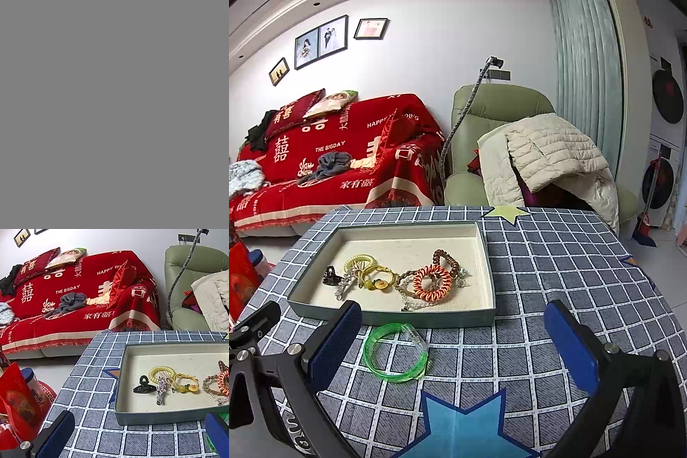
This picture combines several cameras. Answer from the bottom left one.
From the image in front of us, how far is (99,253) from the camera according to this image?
5.534 feet

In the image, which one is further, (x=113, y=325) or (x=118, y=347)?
(x=113, y=325)

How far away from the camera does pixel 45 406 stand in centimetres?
55.3

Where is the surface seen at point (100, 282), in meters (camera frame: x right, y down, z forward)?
(-0.161, -0.638, 1.554)

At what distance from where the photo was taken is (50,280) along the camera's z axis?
1.68m

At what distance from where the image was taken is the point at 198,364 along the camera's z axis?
32.5 cm

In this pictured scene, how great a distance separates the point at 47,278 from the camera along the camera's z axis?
1680mm

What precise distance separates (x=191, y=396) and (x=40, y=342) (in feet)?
4.25

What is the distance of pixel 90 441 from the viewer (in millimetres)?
208

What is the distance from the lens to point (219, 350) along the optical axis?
1.160ft

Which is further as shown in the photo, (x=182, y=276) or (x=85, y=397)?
(x=182, y=276)

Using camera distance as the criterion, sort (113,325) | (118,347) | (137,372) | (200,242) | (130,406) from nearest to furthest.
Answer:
(130,406), (137,372), (118,347), (113,325), (200,242)

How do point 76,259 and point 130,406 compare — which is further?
point 76,259

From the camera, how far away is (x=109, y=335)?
53.8 cm

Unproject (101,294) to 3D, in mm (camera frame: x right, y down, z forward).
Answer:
(-146, -499, 1533)

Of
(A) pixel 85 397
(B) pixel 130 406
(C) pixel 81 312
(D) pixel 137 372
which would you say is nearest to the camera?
(B) pixel 130 406

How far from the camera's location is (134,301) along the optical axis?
94.9 cm

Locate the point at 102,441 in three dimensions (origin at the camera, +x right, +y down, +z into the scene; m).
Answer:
(-0.024, 0.147, 0.205)

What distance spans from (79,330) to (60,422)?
42.84 inches

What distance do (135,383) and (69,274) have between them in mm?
1677

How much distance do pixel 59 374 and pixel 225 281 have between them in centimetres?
141.8

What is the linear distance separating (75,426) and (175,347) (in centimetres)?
29.7

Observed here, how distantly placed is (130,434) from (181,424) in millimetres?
82
